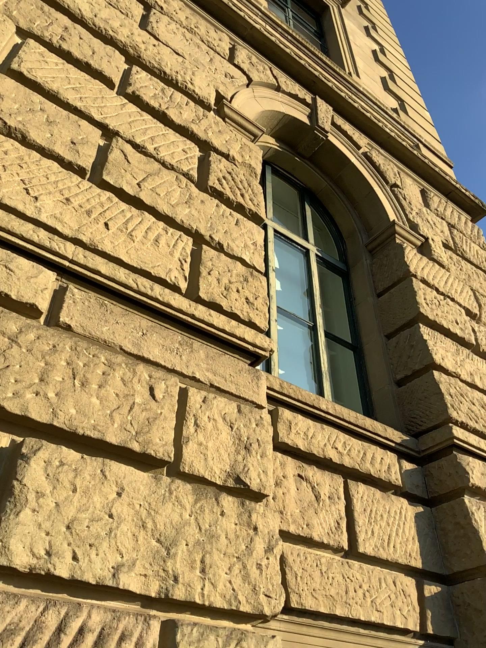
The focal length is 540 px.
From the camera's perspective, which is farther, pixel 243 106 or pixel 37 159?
pixel 243 106

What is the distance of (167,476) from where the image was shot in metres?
2.27

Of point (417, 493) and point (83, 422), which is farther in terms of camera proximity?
point (417, 493)

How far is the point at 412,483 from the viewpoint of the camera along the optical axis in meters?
3.72

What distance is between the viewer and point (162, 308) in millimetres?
2787

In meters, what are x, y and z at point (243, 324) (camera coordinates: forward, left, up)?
(3.11, -0.01, -0.04)

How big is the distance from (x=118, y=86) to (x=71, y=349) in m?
2.20

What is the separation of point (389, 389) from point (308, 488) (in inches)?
63.1

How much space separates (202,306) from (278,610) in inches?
59.7

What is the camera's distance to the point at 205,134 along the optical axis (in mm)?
4012

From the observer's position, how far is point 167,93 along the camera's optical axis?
4004 millimetres

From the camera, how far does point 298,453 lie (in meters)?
3.22

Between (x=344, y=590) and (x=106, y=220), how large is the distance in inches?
93.0

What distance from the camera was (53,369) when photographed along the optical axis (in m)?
2.14

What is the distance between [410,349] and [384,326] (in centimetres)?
40

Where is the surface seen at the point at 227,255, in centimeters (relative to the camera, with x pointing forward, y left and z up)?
(336, 9, 39)

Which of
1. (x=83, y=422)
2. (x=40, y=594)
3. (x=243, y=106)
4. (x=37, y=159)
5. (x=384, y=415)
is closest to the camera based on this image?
(x=40, y=594)

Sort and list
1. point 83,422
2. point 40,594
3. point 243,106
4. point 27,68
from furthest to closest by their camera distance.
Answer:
point 243,106 → point 27,68 → point 83,422 → point 40,594

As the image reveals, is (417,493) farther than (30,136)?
Yes

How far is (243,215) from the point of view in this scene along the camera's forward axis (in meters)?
3.71

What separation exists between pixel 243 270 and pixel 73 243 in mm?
1116

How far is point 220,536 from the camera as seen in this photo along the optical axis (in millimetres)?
2207

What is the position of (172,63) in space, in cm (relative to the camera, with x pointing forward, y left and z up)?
(432, 56, 204)
